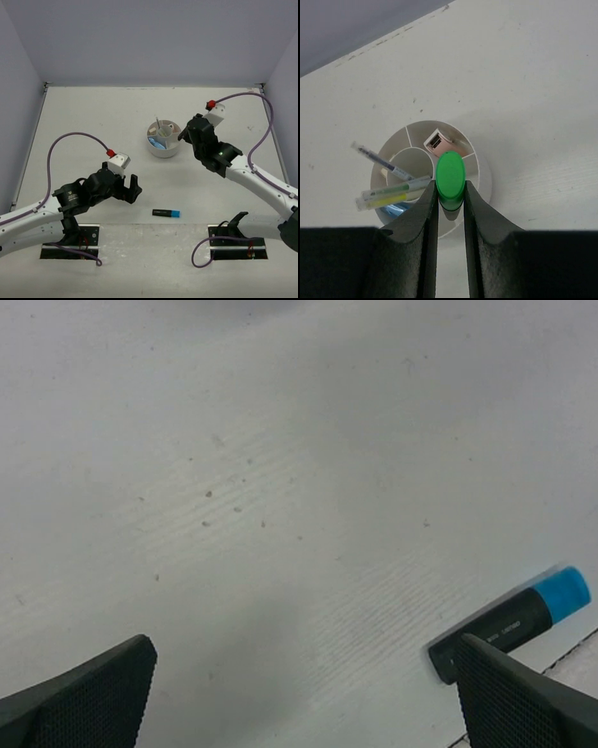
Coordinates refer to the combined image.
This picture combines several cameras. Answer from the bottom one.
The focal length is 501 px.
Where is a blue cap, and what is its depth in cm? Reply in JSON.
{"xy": [563, 593], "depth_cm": 29.0}
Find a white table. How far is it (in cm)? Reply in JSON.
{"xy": [292, 430], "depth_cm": 27.1}
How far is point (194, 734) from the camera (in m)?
0.245
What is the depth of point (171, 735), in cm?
24.2
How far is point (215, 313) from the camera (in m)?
0.265
